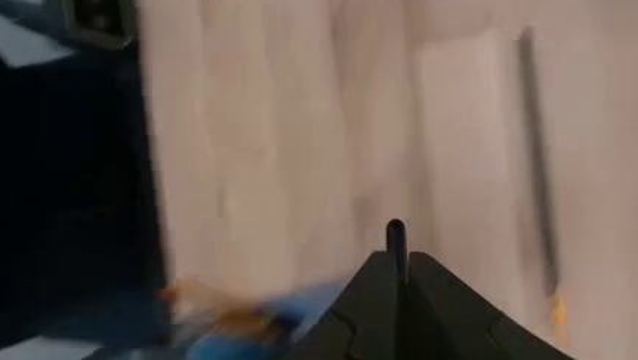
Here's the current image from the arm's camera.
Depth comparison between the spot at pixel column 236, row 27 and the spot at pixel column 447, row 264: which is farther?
the spot at pixel column 236, row 27
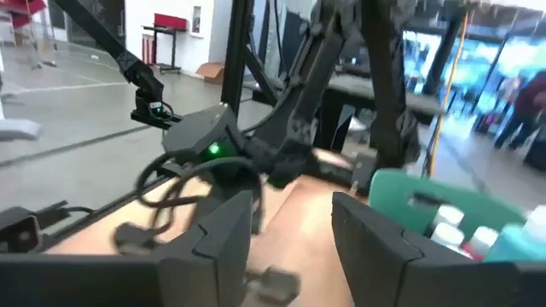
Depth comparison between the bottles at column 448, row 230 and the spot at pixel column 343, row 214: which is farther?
the bottles at column 448, row 230
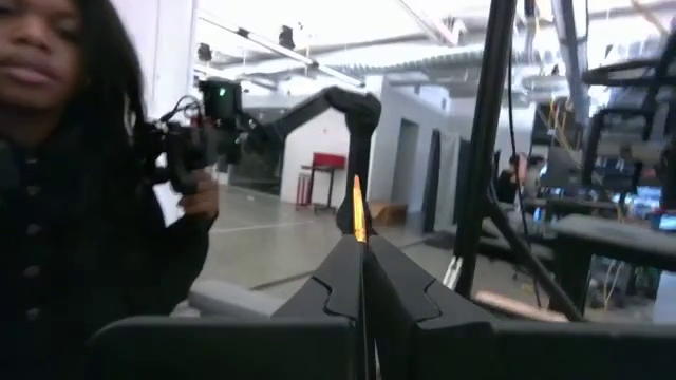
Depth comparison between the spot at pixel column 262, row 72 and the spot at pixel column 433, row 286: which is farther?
the spot at pixel column 262, row 72
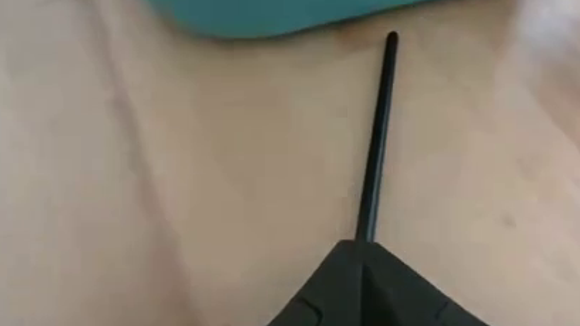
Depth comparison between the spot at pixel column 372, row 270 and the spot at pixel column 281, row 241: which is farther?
the spot at pixel column 281, row 241
